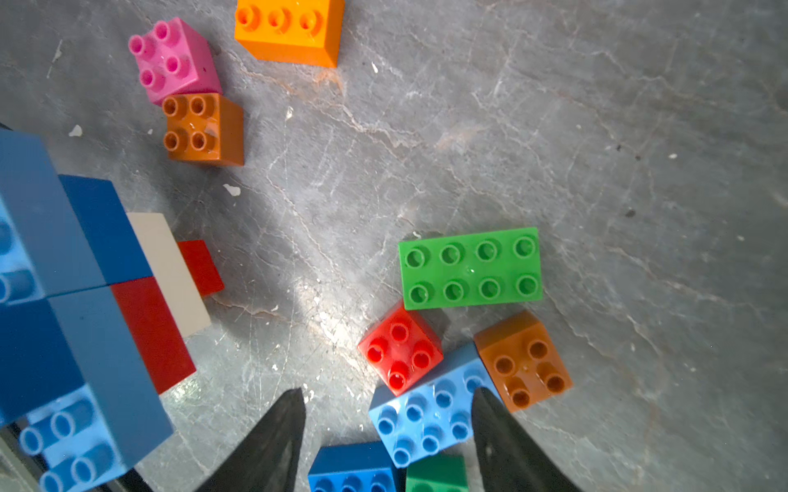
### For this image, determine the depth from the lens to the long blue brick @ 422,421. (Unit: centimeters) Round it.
About 14 cm

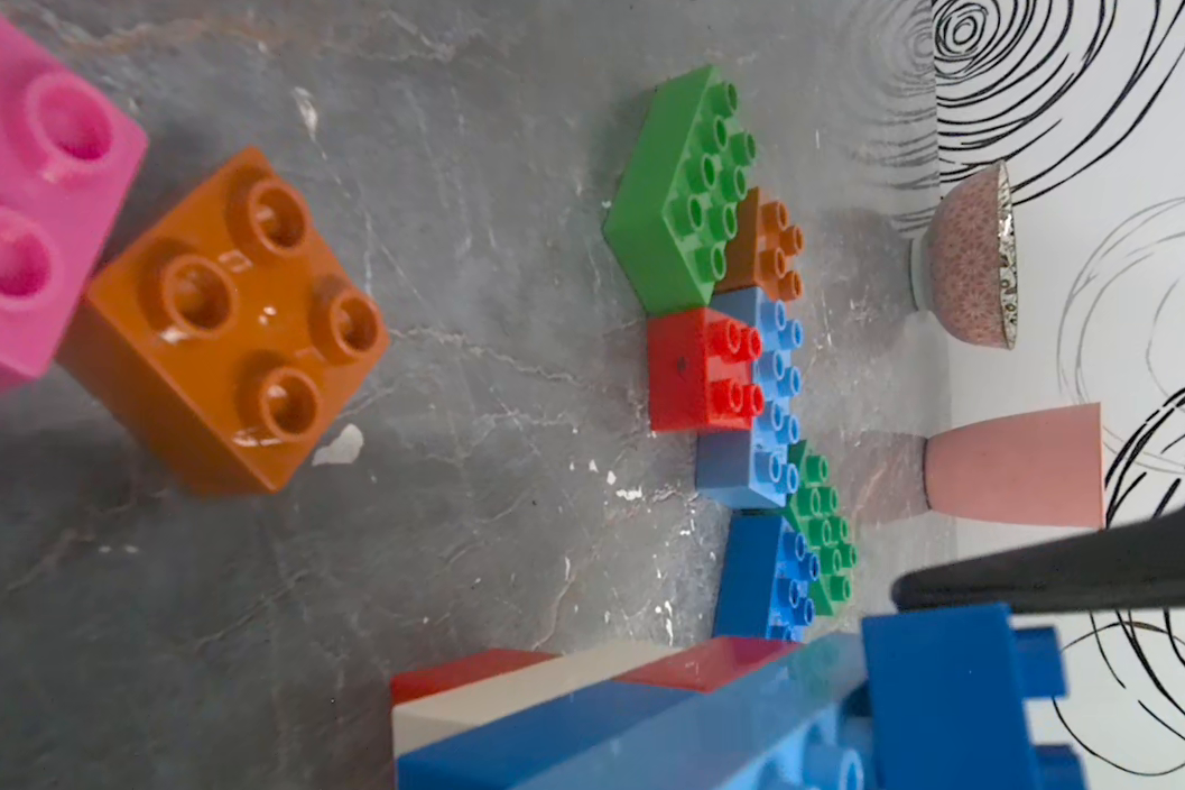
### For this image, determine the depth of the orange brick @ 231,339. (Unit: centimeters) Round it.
About 10 cm

